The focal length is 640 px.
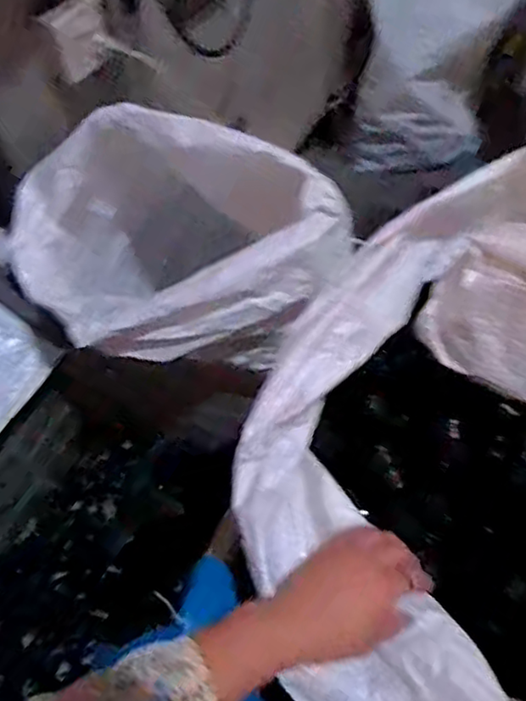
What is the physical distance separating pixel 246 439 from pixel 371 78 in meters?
1.112

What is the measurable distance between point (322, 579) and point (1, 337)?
66.1cm

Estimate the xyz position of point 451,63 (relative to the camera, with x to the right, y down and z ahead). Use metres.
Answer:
(0.437, -0.668, 1.400)

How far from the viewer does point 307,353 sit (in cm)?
61.8

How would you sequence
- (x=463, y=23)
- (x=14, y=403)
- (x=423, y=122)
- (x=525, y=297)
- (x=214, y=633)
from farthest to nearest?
(x=423, y=122) → (x=463, y=23) → (x=14, y=403) → (x=525, y=297) → (x=214, y=633)

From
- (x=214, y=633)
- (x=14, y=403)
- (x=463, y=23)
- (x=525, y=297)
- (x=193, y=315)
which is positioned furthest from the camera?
(x=463, y=23)

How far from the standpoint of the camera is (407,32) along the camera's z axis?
1344mm

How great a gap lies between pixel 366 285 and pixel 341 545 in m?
0.249

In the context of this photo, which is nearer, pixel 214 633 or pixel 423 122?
pixel 214 633

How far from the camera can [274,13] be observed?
1332 mm

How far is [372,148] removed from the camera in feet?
4.960

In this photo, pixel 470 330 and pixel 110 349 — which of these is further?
pixel 110 349

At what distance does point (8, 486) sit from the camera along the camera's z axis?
0.984 m

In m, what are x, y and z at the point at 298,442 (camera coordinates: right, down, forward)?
(0.034, 0.085, 0.603)

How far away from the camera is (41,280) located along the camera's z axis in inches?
31.36

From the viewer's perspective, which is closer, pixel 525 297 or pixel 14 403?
pixel 525 297

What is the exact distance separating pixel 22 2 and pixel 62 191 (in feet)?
0.747

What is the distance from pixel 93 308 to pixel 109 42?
38.0cm

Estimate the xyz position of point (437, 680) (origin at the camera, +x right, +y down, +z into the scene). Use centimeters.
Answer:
(13.9, 25.9, 51.2)

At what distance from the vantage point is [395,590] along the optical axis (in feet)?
1.682

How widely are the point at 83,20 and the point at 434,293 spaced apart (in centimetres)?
58.0

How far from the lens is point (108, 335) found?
751 millimetres

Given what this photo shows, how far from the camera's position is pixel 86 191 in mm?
883
